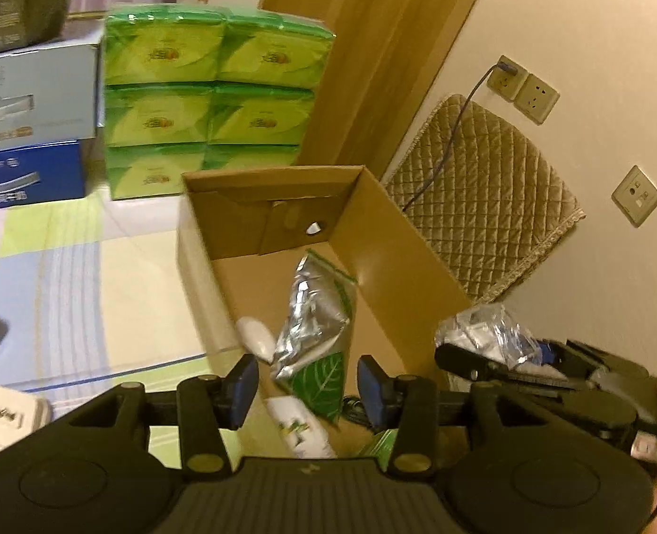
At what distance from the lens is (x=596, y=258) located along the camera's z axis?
0.564 metres

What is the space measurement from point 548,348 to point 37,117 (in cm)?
54.5

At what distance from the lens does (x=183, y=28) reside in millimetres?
281

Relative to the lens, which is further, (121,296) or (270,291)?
(270,291)

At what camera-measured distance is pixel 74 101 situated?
0.285 metres

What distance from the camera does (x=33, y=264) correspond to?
0.299 metres

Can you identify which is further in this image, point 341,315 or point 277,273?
point 277,273

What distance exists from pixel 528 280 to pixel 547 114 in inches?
14.53

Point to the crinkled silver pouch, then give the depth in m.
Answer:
(313, 325), 0.347 m

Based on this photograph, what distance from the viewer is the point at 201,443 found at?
65 millimetres

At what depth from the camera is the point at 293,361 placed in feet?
1.001

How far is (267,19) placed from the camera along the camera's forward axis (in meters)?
0.321

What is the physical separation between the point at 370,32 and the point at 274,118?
38.2cm

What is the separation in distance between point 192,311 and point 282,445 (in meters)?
0.208

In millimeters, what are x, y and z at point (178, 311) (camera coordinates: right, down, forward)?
(-156, 46, 343)

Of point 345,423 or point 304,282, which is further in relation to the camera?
point 304,282

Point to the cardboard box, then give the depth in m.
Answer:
(402, 278), 0.378 m

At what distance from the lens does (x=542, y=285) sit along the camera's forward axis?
679 millimetres

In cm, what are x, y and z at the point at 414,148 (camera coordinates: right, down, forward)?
(21.1, -28.9, 81.3)
